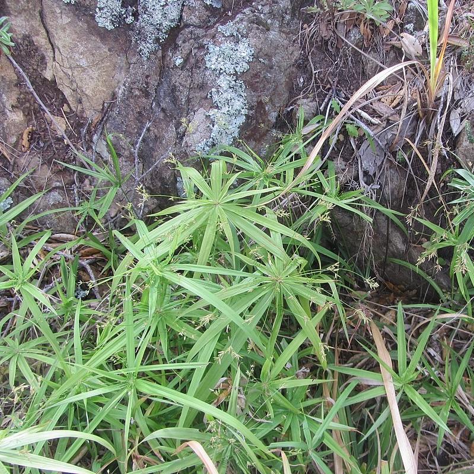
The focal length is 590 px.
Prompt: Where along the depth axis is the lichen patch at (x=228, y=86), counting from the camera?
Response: roughly 0.980 metres

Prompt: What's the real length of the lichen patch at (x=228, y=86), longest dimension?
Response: roughly 0.200 metres

